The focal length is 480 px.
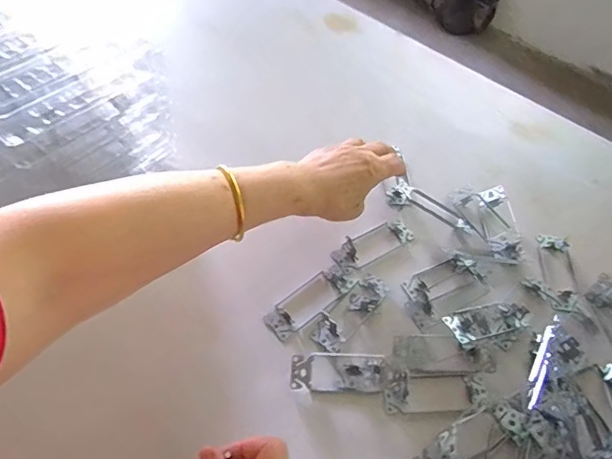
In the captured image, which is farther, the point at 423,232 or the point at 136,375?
the point at 423,232

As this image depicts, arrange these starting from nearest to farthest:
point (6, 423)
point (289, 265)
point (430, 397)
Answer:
point (6, 423) < point (430, 397) < point (289, 265)

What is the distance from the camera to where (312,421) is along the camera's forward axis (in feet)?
1.48

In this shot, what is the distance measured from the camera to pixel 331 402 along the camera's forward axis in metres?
0.46

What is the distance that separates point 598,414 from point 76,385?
1.642 feet

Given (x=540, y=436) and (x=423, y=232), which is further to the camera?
(x=423, y=232)

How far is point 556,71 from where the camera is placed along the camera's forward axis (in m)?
2.27

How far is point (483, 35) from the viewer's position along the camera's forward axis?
2398mm

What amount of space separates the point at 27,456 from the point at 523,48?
252.8 centimetres

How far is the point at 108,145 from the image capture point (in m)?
0.52

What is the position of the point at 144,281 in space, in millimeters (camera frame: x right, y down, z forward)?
(-127, 41, 381)

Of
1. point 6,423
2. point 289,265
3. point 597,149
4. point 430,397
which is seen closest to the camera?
point 6,423

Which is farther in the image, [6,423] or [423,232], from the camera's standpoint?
[423,232]

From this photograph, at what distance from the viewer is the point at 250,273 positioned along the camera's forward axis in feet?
1.72

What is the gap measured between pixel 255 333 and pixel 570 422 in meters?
0.31

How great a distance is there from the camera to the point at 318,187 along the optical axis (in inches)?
17.18

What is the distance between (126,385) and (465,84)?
653 millimetres

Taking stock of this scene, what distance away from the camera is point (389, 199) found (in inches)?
24.56

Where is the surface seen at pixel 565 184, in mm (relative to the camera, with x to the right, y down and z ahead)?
(379, -66, 705)

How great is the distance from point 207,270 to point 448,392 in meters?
0.27

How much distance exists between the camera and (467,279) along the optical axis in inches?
22.17

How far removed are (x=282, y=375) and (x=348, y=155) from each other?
22.6 centimetres

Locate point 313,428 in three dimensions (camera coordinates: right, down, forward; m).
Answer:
(0.007, 0.185, 0.448)
